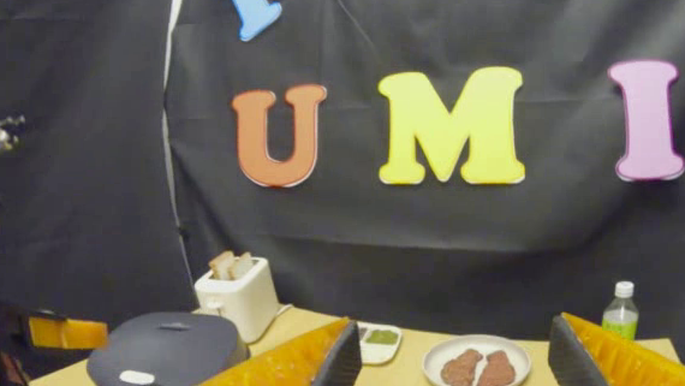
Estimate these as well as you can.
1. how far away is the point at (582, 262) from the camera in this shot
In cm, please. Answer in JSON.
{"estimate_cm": 75}
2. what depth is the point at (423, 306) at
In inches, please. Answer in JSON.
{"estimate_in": 38}
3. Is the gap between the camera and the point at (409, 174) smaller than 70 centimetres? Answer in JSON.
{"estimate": false}
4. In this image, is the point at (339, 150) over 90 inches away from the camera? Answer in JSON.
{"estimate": false}
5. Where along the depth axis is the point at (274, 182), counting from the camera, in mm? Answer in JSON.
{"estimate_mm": 1107}
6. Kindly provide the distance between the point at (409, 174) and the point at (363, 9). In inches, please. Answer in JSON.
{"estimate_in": 21}
